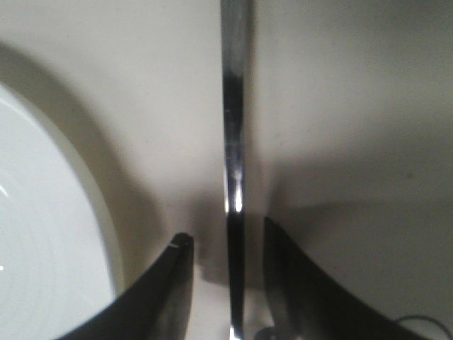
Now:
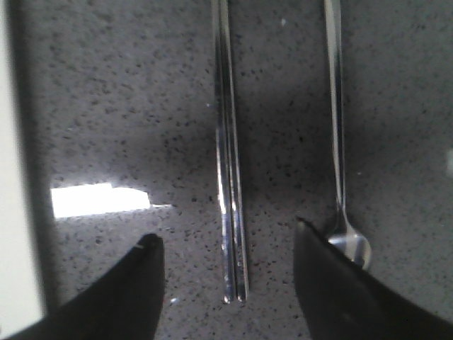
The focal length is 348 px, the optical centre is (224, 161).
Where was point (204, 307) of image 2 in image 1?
out of view
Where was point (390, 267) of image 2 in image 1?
out of view
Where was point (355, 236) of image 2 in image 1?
out of view
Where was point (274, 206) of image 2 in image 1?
out of view
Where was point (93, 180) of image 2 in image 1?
out of view
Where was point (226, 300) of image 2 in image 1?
out of view
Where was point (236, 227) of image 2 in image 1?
out of view
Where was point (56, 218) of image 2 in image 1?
out of view
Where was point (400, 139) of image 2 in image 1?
out of view
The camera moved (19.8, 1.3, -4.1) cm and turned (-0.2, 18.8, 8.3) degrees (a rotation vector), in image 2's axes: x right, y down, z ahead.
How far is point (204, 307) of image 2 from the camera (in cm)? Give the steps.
In image 1: out of view, so can't triangulate
Depth ≈ 19.7 cm
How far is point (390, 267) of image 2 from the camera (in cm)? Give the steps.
In image 1: out of view, so can't triangulate
Depth ≈ 20.5 cm
